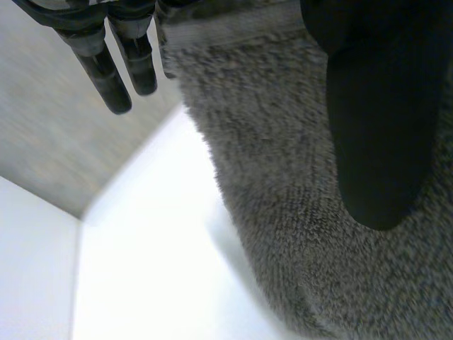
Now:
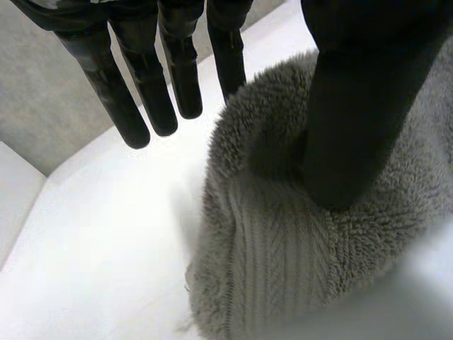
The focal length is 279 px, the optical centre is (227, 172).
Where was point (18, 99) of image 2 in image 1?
[43, 154]
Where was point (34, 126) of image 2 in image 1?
[60, 175]
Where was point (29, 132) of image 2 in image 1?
[57, 182]
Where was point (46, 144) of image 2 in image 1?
[73, 189]
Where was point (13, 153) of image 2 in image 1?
[47, 204]
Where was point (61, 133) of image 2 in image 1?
[85, 177]
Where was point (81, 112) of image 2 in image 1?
[99, 154]
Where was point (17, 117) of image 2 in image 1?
[45, 171]
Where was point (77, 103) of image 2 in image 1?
[95, 147]
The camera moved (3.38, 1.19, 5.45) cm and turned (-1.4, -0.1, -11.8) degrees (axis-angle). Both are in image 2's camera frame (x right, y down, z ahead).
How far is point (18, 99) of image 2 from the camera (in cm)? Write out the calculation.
In image 1: (43, 154)
Lens distortion: small
Corrected for the turn = (43, 154) rotated by (1.4, 0.1, 11.8) degrees = (51, 110)
Disparity in x = 51 − 18 = 33 px
Pixels from centre = 51 − 227 = -176 px
Depth = (focal length × move right − pixels from centre × move ahead) / disparity = (279 × 3.38 − (-176) × 5.45) / 33 = (943.02 − (-959.2)) / 33 = 1902.22 / 33 = 57.6 cm
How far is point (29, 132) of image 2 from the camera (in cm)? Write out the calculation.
In image 1: (57, 182)
Lens distortion: small
Corrected for the turn = (57, 182) rotated by (1.4, 0.1, 11.8) degrees = (60, 140)
Disparity in x = 60 − 29 = 31 px
Pixels from centre = 60 − 227 = -167 px
Depth = (focal length × move right − pixels from centre × move ahead) / disparity = (279 × 3.38 − (-167) × 5.45) / 31 = (943.02 − (-910.15)) / 31 = 1853.17 / 31 = 59.8 cm
